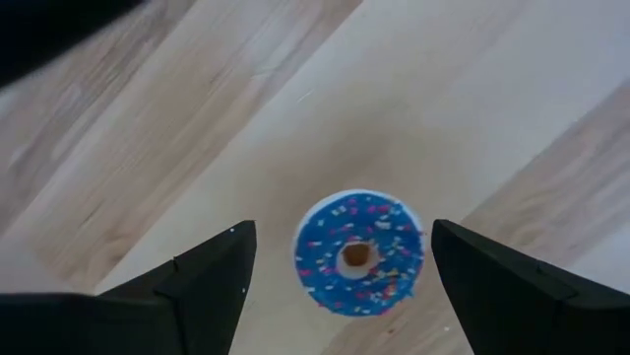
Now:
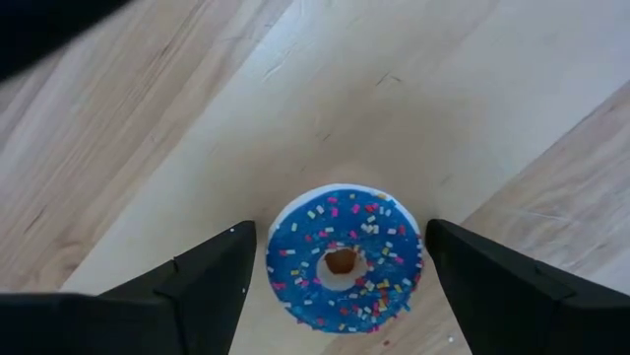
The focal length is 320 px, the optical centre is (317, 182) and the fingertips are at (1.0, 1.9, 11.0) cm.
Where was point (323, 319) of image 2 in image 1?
[340, 303]
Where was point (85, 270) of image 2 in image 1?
[128, 261]
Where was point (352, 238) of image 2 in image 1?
[369, 232]
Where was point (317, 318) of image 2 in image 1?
[335, 301]
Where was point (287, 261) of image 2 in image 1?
[314, 252]
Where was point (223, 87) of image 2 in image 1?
[262, 107]
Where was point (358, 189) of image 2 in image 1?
[373, 194]
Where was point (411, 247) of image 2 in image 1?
[415, 241]
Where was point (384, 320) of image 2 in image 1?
[392, 304]
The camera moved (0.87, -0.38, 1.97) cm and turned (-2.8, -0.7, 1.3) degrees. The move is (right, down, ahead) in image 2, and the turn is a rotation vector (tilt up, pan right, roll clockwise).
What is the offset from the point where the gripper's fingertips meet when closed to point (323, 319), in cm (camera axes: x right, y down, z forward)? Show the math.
Match in image 1: (340, 303)
Lens distortion: small
Without the rotation = (340, 303) rotated by (2.8, 0.7, -1.3) degrees = (346, 285)
Disparity in y = 285 - 319 = -34 px
Pixels from centre = 285 - 182 = 103 px
Depth = (focal length · move down - pixels from centre · move ahead) / disparity = (320 · (-0.38) - 103 · 1.97) / (-34) = (-121.6 - 202.91) / (-34) = -324.51 / (-34) = 9.5 cm
Right of the camera = (x - centre x) · depth / focal length = (323 - 317) · 9.5 / 320 = 0.2 cm
Down from the camera = (y - centre y) · depth / focal length = (319 - 182) · 9.5 / 320 = 4.1 cm
Offset = (right, down, depth) - fingertips = (0.2, 4.1, 9.5) - (1.0, 1.9, 11.0) = (-0.8, 2.2, -1.5) cm
Between the fingers? maybe
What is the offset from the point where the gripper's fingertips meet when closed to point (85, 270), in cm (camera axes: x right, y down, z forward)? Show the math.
Match in image 1: (128, 261)
Lens distortion: small
Without the rotation = (128, 261) rotated by (2.8, 0.7, -1.3) degrees = (137, 248)
Disparity in x = 137 - 85 = 52 px
Pixels from centre = 137 - 317 = -180 px
Depth = (focal length · move right - pixels from centre · move ahead) / disparity = (320 · 0.87 - (-180) · 1.97) / 52 = (278.4 - (-354.6)) / 52 = 633 / 52 = 12.2 cm
Right of the camera ≈ -9.0 cm
Down from the camera ≈ 3.4 cm
Offset = (right, down, depth) - fingertips = (-9.0, 3.4, 12.2) - (1.0, 1.9, 11.0) = (-10.0, 1.5, 1.2) cm
Between the fingers? no
